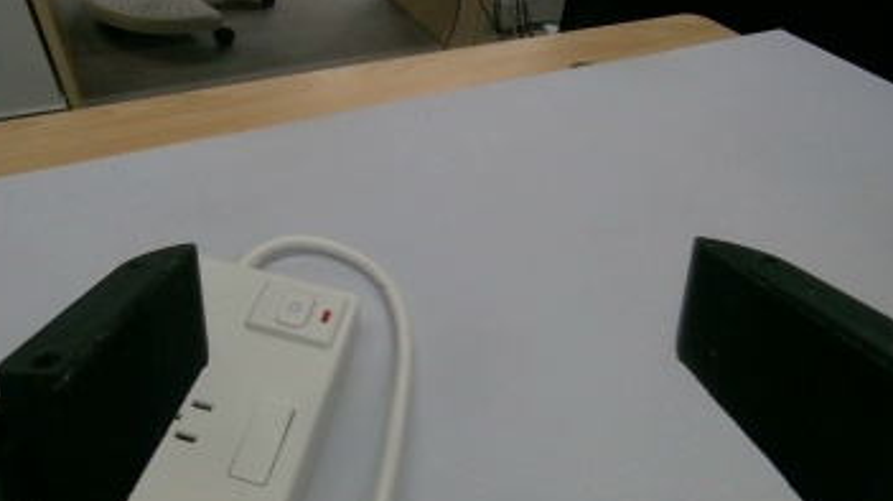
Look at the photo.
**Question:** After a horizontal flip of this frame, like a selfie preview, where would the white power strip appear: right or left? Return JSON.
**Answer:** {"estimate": "right"}

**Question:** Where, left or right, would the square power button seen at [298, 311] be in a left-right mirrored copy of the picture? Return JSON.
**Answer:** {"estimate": "right"}

